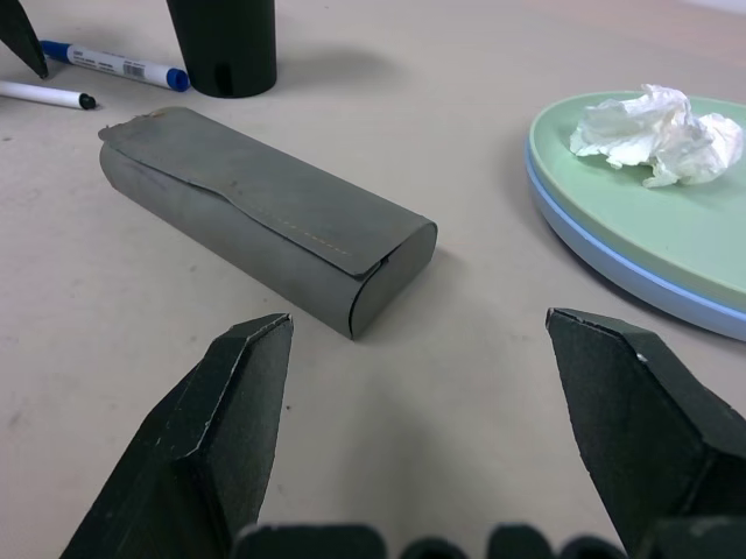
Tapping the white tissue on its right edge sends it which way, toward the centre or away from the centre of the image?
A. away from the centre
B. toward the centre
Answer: B
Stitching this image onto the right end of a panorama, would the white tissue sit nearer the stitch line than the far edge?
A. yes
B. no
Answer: B
